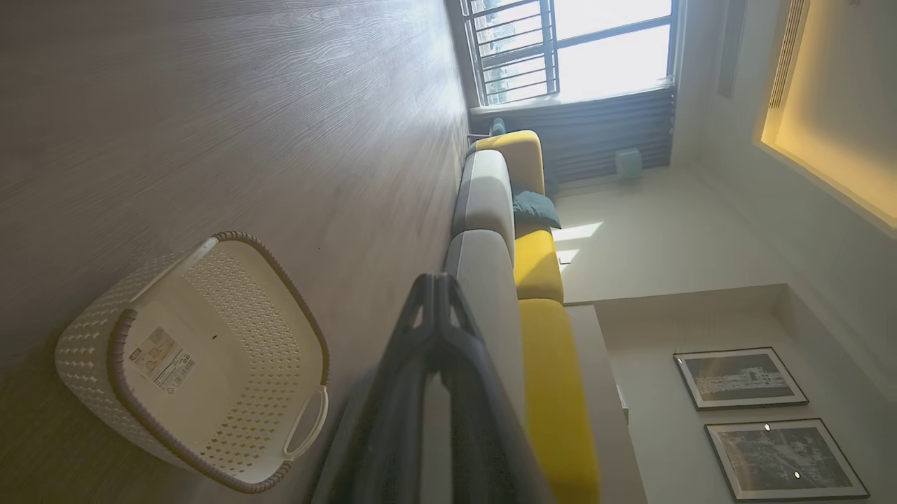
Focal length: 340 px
Horizontal move in the image needed to bring the basket located at (x=191, y=352) to the yellow cushion located at (x=537, y=270): right.
Horizontal move in the image needed to bring the label sticker located at (x=163, y=362) to the yellow cushion located at (x=537, y=270): right.
the depth move for the basket located at (x=191, y=352) to reach the yellow cushion located at (x=537, y=270), relative to the camera, is farther
toward the label sticker located at (x=163, y=362), the camera-relative depth direction for the yellow cushion located at (x=537, y=270): closer
